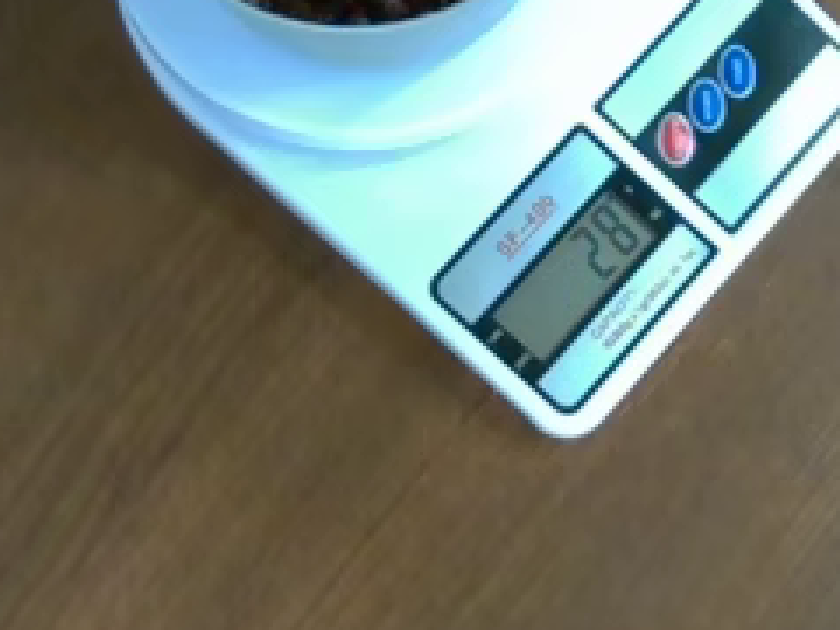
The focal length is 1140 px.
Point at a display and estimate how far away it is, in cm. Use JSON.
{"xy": [589, 260], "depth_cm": 33.1}
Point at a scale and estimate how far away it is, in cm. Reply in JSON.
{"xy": [551, 176], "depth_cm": 33.1}
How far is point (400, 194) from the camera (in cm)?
32.5
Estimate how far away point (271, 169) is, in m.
0.33
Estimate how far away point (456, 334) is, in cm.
32.4
